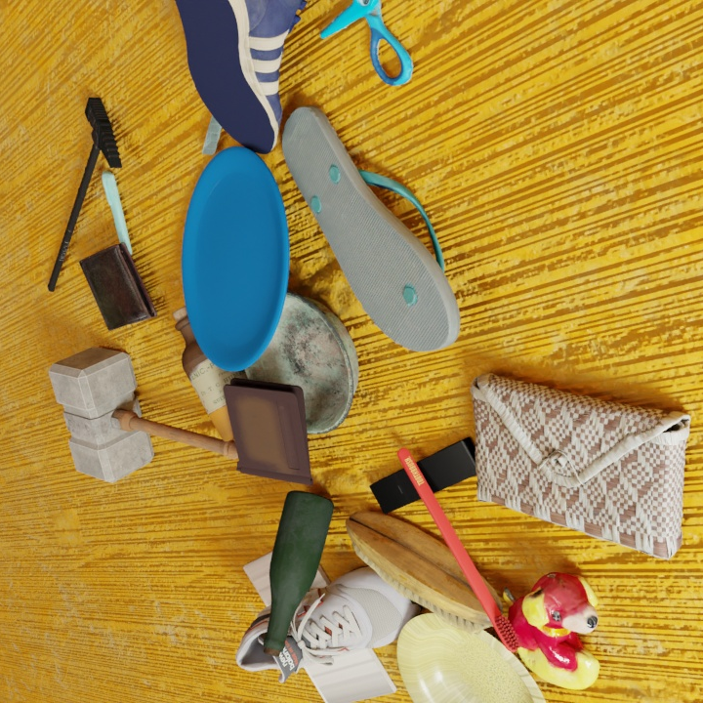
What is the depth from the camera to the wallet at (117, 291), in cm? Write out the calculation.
Edges: (100, 250), (133, 323)
Real size parallel to the image plane ≈ 9.9 cm
Apparent size = √((133 - 100)² + (323 - 250)²) = 80 px
Focal length ≈ 900 px
Distance = focal length × real size / apparent size = 900 × 9.9 / 80 = 111.4 cm
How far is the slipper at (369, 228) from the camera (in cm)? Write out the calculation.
Edges: (290, 113), (445, 347)
Real size parallel to the image plane ≈ 25.1 cm
Apparent size = √((445 - 290)² + (347 - 113)²) = 281 px
Distance = focal length × real size / apparent size = 900 × 25.1 / 281 = 80.4 cm
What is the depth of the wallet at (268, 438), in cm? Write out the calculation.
Edges: (268, 382), (268, 478)
Real size parallel to the image plane ≈ 10.1 cm
Apparent size = 478 - 382 = 96 px
Distance = focal length × real size / apparent size = 900 × 10.1 / 96 = 94.7 cm
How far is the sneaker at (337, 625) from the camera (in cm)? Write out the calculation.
Edges: (237, 665), (401, 594)
Real size parallel to the image plane ≈ 19.9 cm
Apparent size = √((401 - 237)² + (665 - 594)²) = 179 px
Distance = focal length × real size / apparent size = 900 × 19.9 / 179 = 100.1 cm
